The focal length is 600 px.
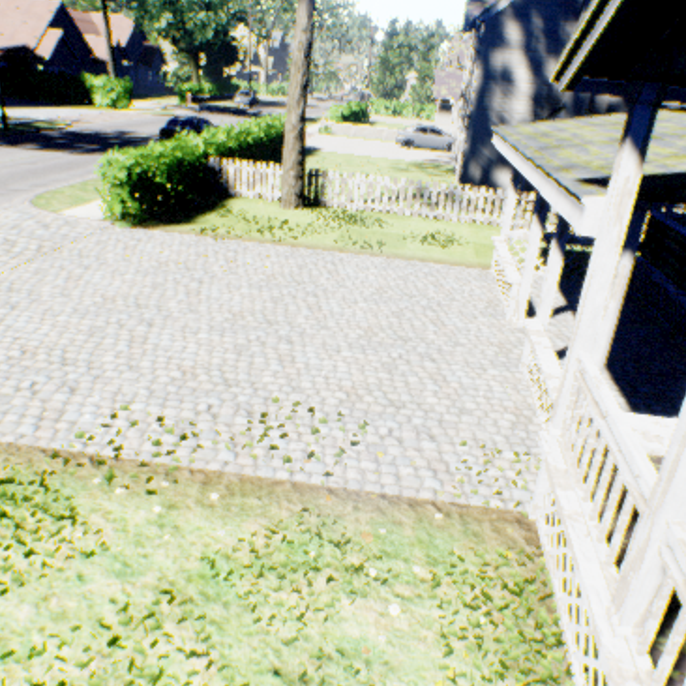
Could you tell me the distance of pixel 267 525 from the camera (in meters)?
6.26

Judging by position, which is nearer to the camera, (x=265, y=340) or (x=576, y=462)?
(x=576, y=462)

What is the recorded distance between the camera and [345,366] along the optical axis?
32.3 ft

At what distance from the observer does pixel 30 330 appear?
1022cm

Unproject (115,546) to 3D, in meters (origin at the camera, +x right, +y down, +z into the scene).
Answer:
(-2.18, 1.97, 5.88)

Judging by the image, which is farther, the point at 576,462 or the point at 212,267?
the point at 212,267

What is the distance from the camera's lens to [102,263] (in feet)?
45.1

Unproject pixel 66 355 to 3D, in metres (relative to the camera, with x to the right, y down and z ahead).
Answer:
(-4.24, 0.20, 9.50)

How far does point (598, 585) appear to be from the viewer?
429 centimetres

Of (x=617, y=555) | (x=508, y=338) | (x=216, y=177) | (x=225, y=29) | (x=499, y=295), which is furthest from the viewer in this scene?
(x=225, y=29)

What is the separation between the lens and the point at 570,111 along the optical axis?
24.1 meters

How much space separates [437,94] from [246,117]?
680 inches

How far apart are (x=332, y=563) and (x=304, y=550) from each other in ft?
1.00

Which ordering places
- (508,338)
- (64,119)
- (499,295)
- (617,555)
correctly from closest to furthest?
(617,555) → (508,338) → (499,295) → (64,119)

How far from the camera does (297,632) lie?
16.7 feet

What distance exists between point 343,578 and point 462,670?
1.34 meters

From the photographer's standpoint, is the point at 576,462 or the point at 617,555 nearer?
the point at 617,555

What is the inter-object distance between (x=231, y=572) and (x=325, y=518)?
1.15 m

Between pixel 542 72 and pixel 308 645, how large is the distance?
25.0m

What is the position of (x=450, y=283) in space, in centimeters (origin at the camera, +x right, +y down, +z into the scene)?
(263, -142, 1437)

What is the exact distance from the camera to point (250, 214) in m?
19.4

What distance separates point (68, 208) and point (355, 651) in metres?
16.3

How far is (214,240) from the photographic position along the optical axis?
638 inches
